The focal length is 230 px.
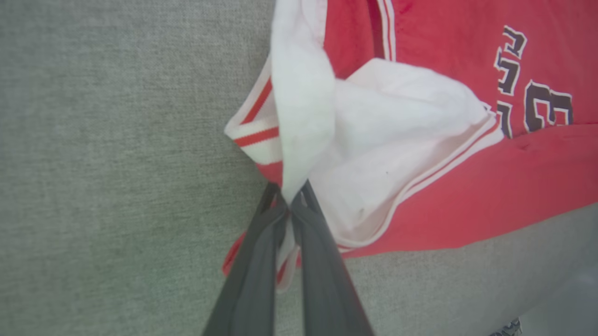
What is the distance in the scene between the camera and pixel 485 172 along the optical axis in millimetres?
155

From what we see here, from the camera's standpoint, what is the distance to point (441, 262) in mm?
155

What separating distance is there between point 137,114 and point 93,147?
22 mm

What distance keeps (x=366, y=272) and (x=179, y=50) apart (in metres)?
0.16

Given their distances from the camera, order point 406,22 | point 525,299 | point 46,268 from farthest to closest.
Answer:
point 525,299 → point 406,22 → point 46,268

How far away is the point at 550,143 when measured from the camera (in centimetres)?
17.5

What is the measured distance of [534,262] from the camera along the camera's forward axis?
0.19m

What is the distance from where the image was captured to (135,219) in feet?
0.32

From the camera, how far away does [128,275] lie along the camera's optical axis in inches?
3.85

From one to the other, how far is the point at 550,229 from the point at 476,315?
113 mm

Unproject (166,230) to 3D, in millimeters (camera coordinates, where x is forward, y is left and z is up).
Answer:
(102, 59, -33)

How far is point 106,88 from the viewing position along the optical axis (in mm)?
96

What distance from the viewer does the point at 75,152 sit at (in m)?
0.09

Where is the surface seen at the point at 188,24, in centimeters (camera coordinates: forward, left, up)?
(10.6, 5.2, 6.3)

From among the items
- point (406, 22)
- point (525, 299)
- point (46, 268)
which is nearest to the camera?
point (46, 268)

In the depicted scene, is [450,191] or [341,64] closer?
[341,64]

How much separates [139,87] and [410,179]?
142mm

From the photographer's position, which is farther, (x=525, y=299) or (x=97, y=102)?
(x=525, y=299)

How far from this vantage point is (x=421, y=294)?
5.97 inches

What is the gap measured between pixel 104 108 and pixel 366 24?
0.14 metres

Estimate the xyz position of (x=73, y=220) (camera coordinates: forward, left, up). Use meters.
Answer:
(0.092, 0.094, -0.026)

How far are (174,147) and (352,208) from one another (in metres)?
0.09

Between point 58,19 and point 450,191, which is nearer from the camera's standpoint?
point 58,19
